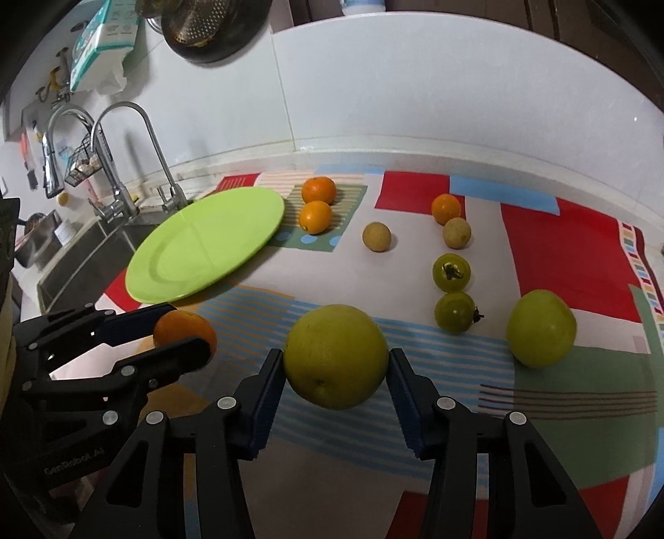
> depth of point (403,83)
Approximately 9.4 in.
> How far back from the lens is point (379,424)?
Approximately 5.0 in.
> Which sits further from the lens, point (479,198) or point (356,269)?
Point (479,198).
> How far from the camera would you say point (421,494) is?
Approximately 3.7 in.
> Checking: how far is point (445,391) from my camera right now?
Approximately 5.2 in.
